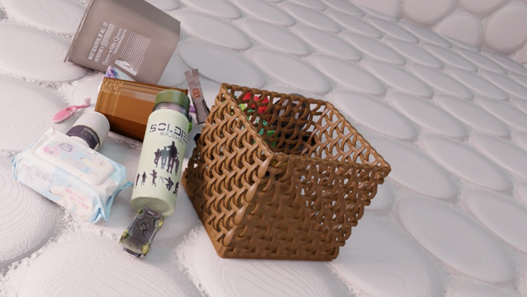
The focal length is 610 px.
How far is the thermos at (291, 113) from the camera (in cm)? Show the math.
Edge pixels: (289, 93), (289, 133)
Real size across the view ≈ 9.3 cm
Size in pixels = 133 - 93 = 40 px
Distance = focal length * real size / size in pixels = 610 * 9.3 / 40 = 141.8 cm
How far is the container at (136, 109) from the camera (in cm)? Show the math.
Edge pixels: (98, 92), (152, 110)
Real size across the view ≈ 11.5 cm
Size in pixels = sqrt((152 - 98)^2 + (110 - 92)^2) = 57 px
Distance = focal length * real size / size in pixels = 610 * 11.5 / 57 = 123.1 cm
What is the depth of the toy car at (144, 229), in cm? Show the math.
Edge pixels: (152, 209), (129, 253)
Real size across the view ≈ 7.8 cm
Size in pixels = sqrt((152 - 129)^2 + (253 - 209)^2) = 50 px
Distance = focal length * real size / size in pixels = 610 * 7.8 / 50 = 95.2 cm
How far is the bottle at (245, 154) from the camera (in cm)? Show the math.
Edge pixels: (219, 148), (281, 153)
Real size across the view ≈ 13.0 cm
Size in pixels = sqrt((281 - 219)^2 + (153 - 148)^2) = 62 px
Distance = focal length * real size / size in pixels = 610 * 13.0 / 62 = 127.9 cm
